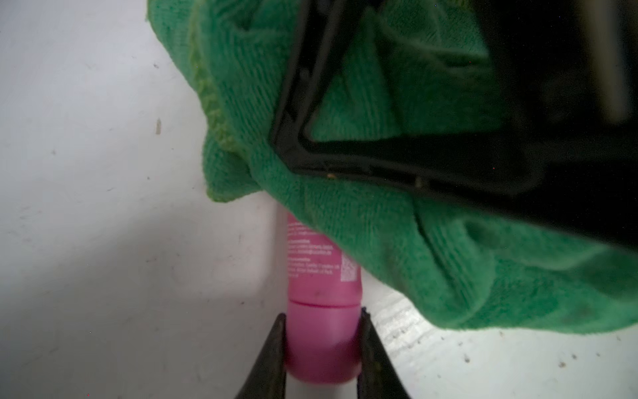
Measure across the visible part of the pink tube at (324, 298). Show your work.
Real size ≈ 2.8 cm
Opposite edges: (288, 298), (361, 299)
Size in the image = √((361 − 288)² + (299 − 298)²) = 73 px
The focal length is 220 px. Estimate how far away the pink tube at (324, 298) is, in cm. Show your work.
Depth = focal length × real size / size in the image = 220 × 2.8 / 73 = 8.4 cm
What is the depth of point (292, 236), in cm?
8.9
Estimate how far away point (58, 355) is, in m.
0.10
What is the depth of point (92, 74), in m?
0.11
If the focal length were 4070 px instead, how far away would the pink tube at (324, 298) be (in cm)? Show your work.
Depth = focal length × real size / size in the image = 4070 × 2.8 / 73 = 156.1 cm
